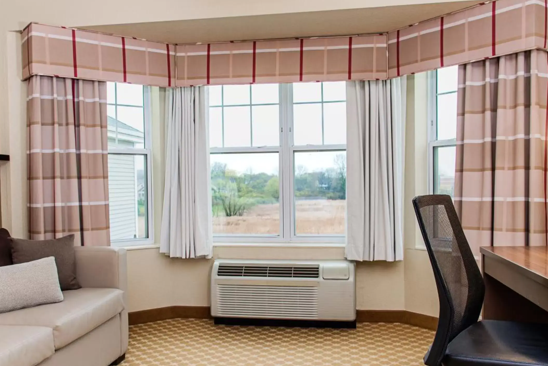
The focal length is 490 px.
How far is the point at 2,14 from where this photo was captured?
3386mm

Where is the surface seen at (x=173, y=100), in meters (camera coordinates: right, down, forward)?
(-0.78, -0.64, 3.82)

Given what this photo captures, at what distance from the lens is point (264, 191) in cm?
400

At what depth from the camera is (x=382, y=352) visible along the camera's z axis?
10.2 ft

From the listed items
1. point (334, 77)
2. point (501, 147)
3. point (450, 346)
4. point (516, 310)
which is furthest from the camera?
point (334, 77)

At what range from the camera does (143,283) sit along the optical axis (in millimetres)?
3842

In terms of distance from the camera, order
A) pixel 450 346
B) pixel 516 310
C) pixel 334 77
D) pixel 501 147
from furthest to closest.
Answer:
pixel 334 77
pixel 501 147
pixel 516 310
pixel 450 346

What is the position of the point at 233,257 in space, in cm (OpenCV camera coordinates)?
(-33, 59, 392)

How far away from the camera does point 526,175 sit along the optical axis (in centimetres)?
294

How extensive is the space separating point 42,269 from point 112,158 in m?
1.41

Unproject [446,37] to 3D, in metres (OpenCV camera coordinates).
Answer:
(1.11, -0.93, 3.24)

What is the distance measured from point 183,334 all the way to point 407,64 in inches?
97.2

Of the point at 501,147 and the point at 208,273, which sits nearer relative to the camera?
the point at 501,147

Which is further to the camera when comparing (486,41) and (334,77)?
(334,77)

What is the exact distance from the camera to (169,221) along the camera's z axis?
3.80m

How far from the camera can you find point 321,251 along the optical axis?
151 inches

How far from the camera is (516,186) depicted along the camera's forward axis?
2.94 m

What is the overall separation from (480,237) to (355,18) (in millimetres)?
1608

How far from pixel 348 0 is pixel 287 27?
0.50m

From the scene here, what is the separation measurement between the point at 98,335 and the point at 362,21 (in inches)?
101

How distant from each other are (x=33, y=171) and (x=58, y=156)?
0.19m

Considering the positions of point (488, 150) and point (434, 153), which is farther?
point (434, 153)

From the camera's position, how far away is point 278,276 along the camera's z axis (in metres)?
3.64
